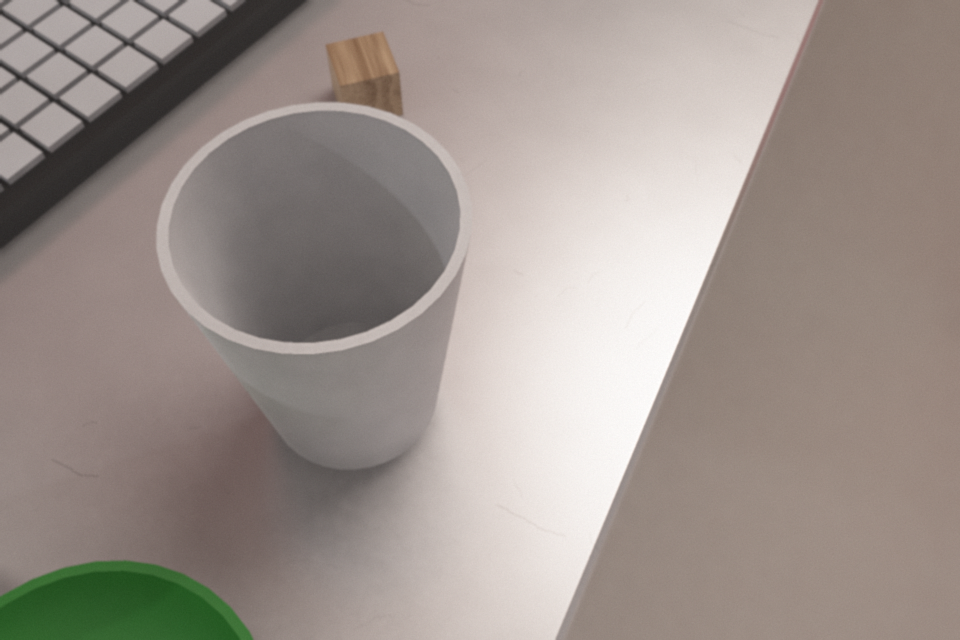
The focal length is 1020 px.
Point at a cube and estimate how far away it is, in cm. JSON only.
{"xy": [365, 73], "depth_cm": 38.6}
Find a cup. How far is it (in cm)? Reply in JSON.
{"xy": [323, 269], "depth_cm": 32.8}
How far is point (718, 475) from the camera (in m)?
1.331
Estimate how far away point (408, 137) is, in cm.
27.7
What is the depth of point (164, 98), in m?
0.398
